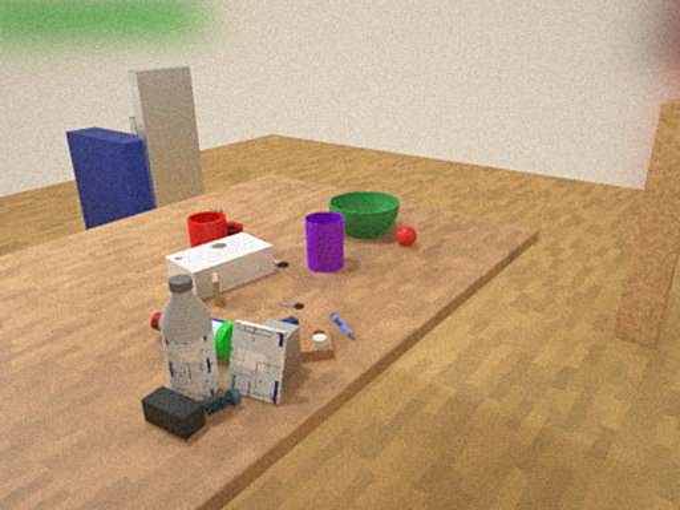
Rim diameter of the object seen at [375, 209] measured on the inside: 16.5 centimetres
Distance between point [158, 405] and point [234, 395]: 9.8 centimetres
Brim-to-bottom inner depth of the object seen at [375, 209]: 7.4 centimetres
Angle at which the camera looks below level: 23 degrees
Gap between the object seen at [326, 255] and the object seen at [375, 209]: 9.0 centimetres
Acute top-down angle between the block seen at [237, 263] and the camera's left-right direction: 44 degrees
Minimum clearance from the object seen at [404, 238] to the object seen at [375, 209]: 3.1 centimetres
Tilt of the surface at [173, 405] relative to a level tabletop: 1 degree
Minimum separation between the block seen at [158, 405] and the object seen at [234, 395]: 0.9 centimetres
